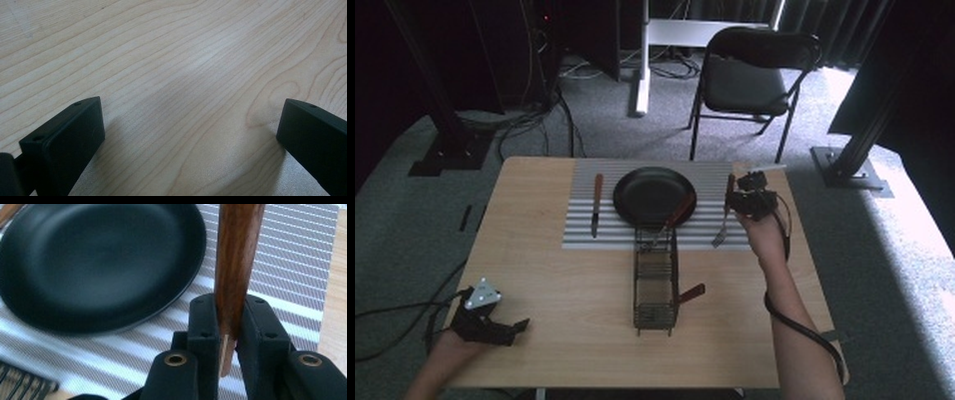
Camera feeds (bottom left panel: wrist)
Query: Distance from point [151, 221] to the black plate seen at [99, 249]? In meters, please.
Result: Around 0.066 m
Query: Compare the black plate seen at [99, 249] with point [297, 298]: which one is closer to the camera?
Result: Point [297, 298]
Query: Depth reading at point [233, 394]? In meters, please.
Result: Around 0.226 m
